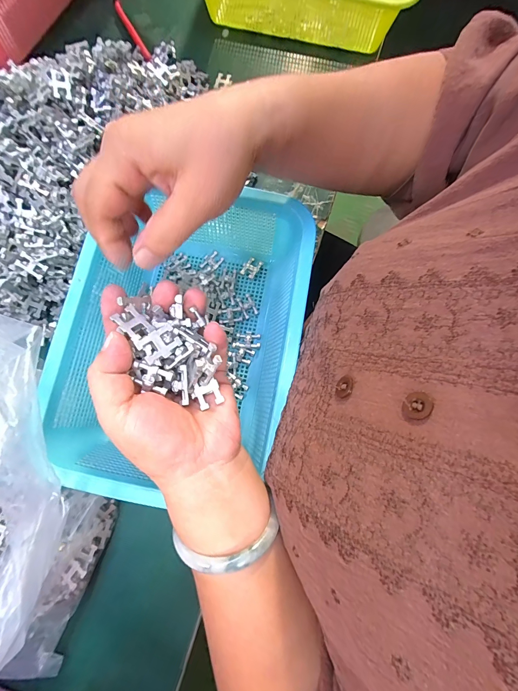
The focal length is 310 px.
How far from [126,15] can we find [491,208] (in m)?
0.497

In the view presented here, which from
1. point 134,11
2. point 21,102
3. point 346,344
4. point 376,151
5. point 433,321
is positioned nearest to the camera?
point 433,321

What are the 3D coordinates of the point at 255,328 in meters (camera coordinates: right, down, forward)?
(-0.004, -0.018, 0.327)

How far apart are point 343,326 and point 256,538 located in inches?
5.30

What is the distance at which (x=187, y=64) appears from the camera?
14.73 inches

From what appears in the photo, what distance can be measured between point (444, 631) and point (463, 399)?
0.269 feet

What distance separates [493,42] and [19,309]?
457mm

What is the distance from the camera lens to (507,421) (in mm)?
122

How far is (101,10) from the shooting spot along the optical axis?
40.4 centimetres

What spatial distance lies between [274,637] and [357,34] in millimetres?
604

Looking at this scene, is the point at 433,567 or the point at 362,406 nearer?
the point at 433,567

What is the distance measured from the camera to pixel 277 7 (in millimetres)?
354

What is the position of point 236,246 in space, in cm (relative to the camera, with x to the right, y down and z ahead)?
(-2.4, -10.5, 33.2)

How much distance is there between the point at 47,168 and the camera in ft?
0.981

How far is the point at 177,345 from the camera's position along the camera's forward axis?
0.196 meters

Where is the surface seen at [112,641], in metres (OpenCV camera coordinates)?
(-0.128, 0.257, 0.273)

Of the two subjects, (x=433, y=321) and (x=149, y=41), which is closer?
(x=433, y=321)

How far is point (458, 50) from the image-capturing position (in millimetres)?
216

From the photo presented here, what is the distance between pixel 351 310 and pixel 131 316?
0.444 ft

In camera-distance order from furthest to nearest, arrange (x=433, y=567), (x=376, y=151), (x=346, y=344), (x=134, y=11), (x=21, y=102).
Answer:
(x=134, y=11)
(x=21, y=102)
(x=376, y=151)
(x=346, y=344)
(x=433, y=567)

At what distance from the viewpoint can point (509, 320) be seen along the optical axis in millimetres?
134

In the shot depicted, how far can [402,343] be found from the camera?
0.521 ft
